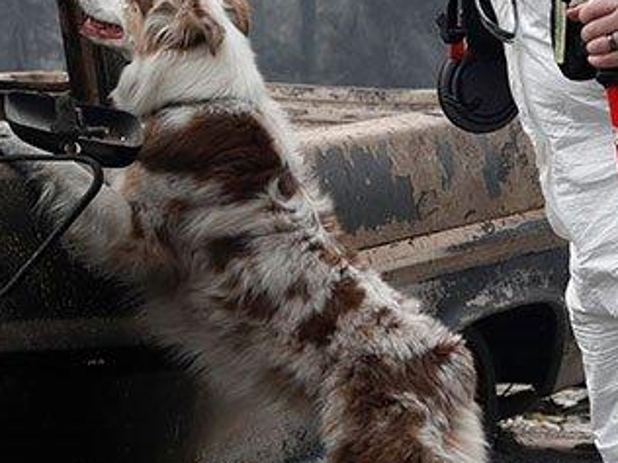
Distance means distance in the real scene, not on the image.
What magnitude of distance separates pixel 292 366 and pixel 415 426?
0.93ft

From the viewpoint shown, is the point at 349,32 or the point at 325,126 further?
the point at 349,32

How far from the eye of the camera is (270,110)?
4.87 m

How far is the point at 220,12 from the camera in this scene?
4.94 m

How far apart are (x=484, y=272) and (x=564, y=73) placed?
2.14m

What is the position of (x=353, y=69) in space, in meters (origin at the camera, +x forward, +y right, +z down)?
(28.57, 0.57, -2.11)

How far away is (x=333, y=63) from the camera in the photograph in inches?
1133

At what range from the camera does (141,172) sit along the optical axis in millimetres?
4620

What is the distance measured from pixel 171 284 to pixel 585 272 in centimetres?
87

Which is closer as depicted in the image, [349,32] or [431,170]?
[431,170]

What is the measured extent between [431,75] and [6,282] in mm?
23662

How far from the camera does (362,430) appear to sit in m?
4.55

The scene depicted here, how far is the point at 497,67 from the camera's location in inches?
181

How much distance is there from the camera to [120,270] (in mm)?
4488

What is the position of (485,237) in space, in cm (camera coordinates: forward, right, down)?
(588, 47, 2)

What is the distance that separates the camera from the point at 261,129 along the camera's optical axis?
4.72 m

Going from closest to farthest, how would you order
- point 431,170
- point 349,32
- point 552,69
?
1. point 552,69
2. point 431,170
3. point 349,32

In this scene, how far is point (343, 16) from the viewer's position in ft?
96.2

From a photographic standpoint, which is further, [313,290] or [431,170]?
[431,170]

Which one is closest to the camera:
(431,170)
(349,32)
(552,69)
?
(552,69)

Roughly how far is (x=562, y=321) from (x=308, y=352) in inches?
76.3

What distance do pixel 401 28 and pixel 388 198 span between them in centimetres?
2310

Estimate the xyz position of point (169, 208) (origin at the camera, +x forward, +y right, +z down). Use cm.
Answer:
(456, -29, -5)
